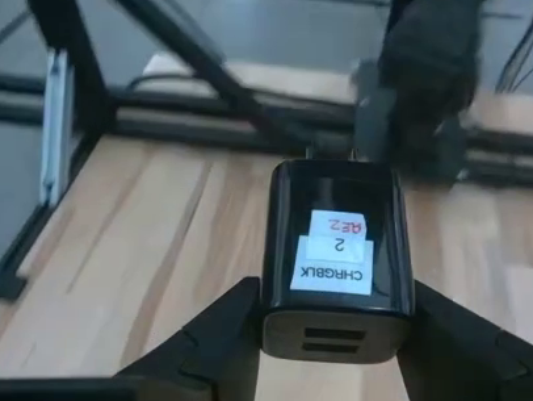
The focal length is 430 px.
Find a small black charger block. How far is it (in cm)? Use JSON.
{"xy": [339, 274], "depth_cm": 8.3}
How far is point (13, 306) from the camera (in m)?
0.367
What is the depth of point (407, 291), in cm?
8.3
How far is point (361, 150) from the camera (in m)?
0.465
